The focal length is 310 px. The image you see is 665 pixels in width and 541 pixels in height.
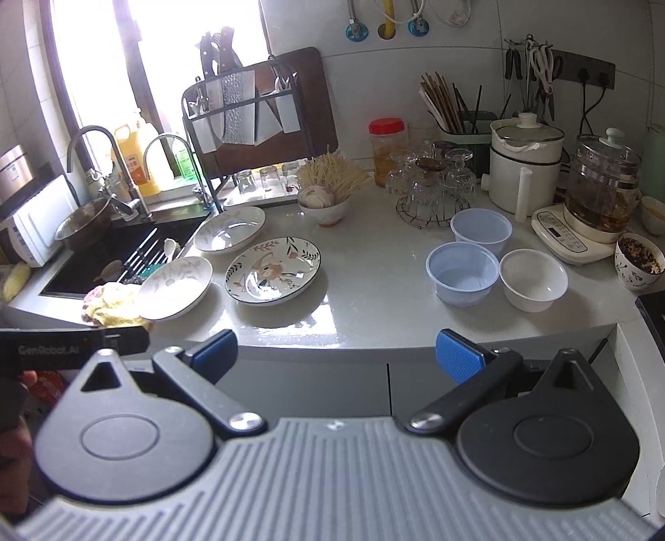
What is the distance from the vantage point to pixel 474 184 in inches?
23.19

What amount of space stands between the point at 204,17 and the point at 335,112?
1.784 ft

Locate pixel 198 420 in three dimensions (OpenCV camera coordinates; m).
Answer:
(-0.028, 0.031, 0.054)

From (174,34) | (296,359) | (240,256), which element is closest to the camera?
(296,359)

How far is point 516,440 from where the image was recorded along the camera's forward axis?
0.148 ft

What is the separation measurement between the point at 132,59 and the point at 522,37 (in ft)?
4.19

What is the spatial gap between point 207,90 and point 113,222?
0.75 meters

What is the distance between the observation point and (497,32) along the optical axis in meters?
0.53

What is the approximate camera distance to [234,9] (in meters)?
0.62

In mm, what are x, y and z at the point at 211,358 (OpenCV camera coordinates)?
(-43, 31, 100)

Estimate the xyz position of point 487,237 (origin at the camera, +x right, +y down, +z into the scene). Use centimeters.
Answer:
(30.1, -6.1, 54.2)

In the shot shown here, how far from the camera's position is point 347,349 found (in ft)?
1.39

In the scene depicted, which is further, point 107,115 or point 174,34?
point 107,115

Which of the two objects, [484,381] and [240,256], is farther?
[240,256]

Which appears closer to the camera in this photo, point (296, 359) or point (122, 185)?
point (296, 359)

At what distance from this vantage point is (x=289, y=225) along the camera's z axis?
0.72 m

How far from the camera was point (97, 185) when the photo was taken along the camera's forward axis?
1034mm

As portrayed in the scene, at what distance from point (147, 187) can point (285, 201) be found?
0.60m

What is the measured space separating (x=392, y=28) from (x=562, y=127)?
0.57 m

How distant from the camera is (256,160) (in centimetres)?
78.0

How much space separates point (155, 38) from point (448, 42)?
0.95 metres

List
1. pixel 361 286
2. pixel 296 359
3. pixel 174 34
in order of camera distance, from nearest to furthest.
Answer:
1. pixel 296 359
2. pixel 361 286
3. pixel 174 34

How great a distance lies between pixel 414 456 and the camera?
47mm
